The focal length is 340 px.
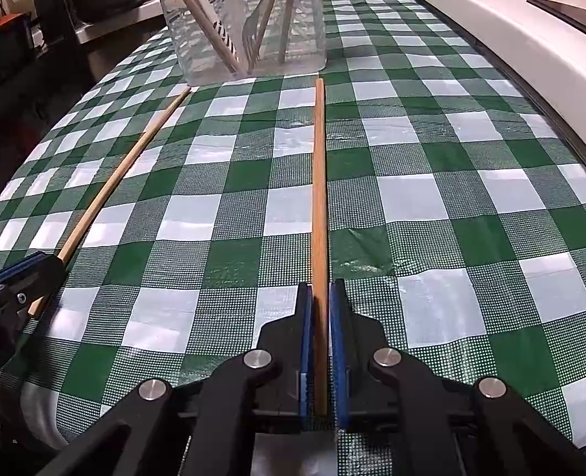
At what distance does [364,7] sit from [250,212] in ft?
1.442

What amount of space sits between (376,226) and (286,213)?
0.045 meters

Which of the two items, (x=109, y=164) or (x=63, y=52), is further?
(x=63, y=52)

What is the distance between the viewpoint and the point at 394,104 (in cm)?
21.6

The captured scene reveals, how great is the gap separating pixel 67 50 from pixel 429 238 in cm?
97.5

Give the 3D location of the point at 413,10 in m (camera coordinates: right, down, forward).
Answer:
(0.173, -0.332, 0.393)

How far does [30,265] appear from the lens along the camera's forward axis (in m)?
0.141

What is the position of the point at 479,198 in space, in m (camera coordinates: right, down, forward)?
(0.093, -0.018, 0.151)

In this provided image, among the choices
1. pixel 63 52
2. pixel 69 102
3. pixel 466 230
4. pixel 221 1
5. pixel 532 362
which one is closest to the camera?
pixel 532 362

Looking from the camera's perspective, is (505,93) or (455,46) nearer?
(505,93)

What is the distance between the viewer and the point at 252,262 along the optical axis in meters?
0.151

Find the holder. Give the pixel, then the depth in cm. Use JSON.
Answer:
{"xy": [236, 4], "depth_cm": 23.5}

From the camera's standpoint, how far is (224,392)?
7.1 centimetres

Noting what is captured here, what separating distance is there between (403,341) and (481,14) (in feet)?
0.994

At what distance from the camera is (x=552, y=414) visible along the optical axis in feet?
0.266

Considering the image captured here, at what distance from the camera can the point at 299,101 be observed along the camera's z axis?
9.40 inches

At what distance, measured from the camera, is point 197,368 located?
0.395ft

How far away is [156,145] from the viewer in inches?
9.17
